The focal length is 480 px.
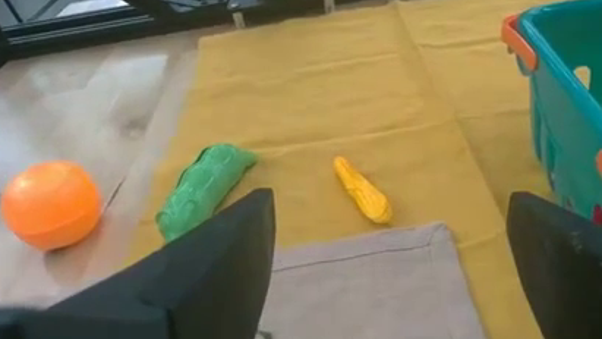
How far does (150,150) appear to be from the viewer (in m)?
0.389

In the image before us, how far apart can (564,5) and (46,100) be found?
0.471 meters

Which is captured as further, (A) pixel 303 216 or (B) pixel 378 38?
(B) pixel 378 38

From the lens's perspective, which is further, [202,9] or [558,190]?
[202,9]

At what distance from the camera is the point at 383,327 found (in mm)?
233

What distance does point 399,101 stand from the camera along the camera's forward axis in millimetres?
367

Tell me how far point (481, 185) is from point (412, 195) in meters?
0.042

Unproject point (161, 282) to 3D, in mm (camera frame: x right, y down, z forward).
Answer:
(-19, 15, 68)

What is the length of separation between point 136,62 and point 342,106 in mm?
263

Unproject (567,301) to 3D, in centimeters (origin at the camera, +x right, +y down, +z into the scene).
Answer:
(4.7, 2.4, 8.2)

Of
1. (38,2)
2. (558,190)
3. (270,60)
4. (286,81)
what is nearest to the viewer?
(558,190)

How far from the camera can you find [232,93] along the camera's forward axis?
0.433 metres

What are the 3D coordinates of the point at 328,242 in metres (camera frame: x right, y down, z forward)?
(0.017, 0.042, 0.276)

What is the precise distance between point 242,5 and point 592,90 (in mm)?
384

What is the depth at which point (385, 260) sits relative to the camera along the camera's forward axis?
0.257 metres

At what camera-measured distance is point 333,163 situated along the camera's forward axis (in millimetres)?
328

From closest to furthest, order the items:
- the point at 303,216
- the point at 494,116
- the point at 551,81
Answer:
the point at 551,81 → the point at 303,216 → the point at 494,116

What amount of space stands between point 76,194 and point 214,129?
0.116m

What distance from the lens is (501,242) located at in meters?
0.247

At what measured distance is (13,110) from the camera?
492 mm

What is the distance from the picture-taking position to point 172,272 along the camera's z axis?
0.070 metres

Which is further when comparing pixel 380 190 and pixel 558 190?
pixel 380 190

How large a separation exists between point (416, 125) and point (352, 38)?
0.162m
